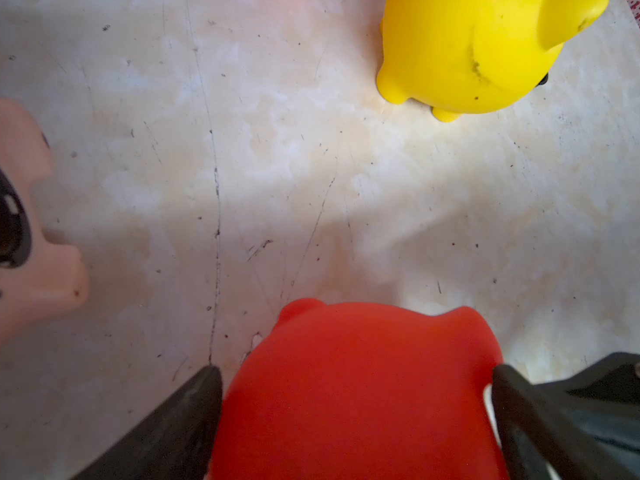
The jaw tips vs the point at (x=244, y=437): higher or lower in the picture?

higher

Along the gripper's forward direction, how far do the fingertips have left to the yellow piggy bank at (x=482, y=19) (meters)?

approx. 0.116 m

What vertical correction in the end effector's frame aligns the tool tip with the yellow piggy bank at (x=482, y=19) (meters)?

0.104 m up

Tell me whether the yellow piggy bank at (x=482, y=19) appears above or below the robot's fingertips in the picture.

above

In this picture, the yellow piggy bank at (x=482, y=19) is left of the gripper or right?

right

